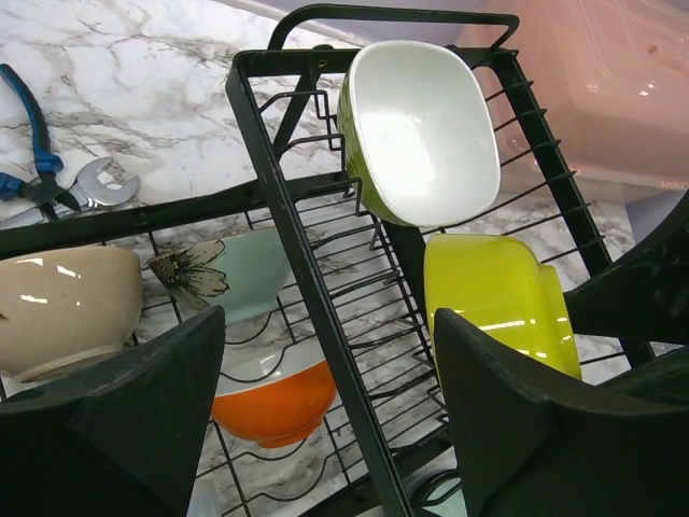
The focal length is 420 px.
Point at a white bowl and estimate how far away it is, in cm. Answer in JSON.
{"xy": [412, 112], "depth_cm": 26.2}
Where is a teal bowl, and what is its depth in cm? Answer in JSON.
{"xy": [238, 274], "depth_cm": 30.3}
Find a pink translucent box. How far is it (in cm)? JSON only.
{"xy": [606, 61], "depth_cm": 43.5}
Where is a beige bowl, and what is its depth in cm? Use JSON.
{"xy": [70, 302], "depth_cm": 25.5}
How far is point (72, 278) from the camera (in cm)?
25.9
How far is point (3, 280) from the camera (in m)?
0.24
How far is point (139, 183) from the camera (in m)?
0.40
